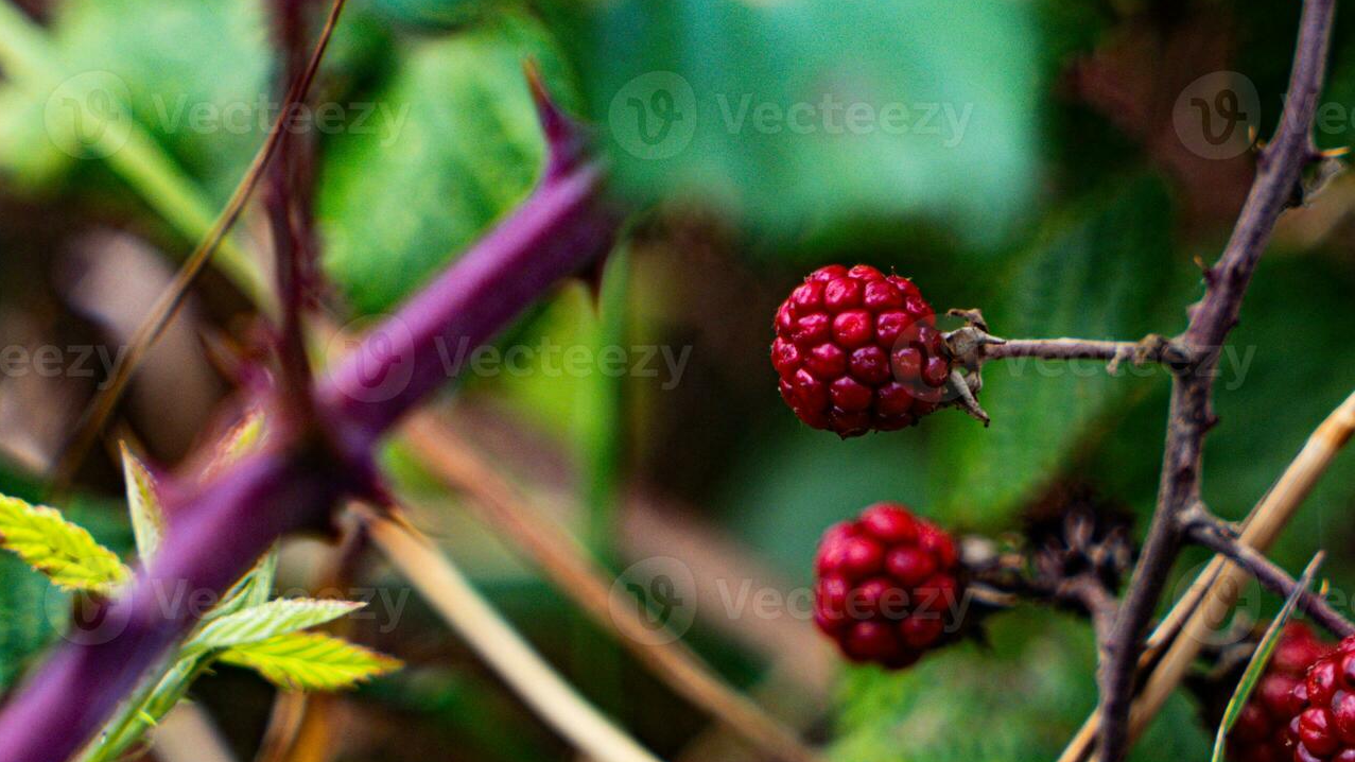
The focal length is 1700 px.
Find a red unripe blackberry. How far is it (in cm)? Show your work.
Pixel: (860, 352)
Edge pixels: (782, 305), (941, 402)
Size in the image = √((941 - 782)² + (402 - 305)²) = 186 px
True size ≈ 1.3 cm
Distance from the camera = focal length × true size / size in the image = 1700 × 1.3 / 186 = 11.9 cm
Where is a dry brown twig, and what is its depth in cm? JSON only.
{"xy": [1226, 582], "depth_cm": 14.0}
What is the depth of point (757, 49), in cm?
14.6
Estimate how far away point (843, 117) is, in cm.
14.8
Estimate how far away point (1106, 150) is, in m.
0.19
